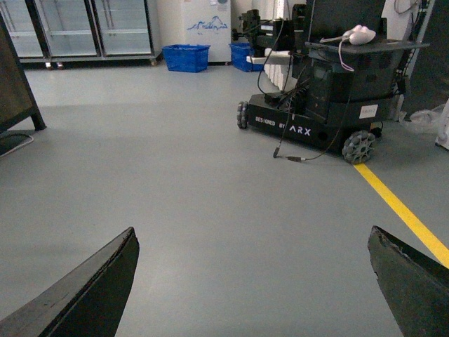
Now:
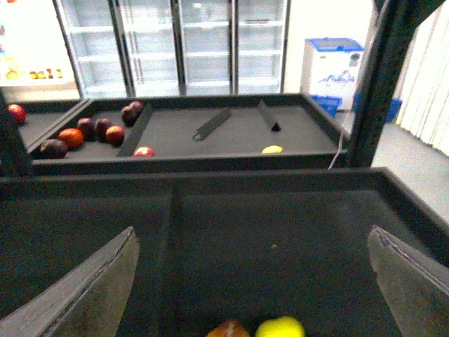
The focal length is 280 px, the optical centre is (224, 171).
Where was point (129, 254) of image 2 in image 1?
on the gripper
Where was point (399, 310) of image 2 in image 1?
on the gripper
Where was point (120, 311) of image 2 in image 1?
on the gripper
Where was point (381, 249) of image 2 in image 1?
on the gripper
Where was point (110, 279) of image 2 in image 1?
on the gripper
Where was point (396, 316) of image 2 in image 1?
on the gripper
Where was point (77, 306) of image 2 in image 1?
on the gripper
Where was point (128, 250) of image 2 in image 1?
on the gripper
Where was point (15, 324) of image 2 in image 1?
on the gripper
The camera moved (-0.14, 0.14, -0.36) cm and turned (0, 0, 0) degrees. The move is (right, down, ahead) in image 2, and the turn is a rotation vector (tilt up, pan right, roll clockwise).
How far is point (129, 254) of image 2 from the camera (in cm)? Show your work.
Match in image 1: it moves with the camera, so can't triangulate
Estimated depth ≈ 9.0 cm
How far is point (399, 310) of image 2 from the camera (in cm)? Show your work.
Match in image 1: it moves with the camera, so can't triangulate
Estimated depth ≈ 8.3 cm
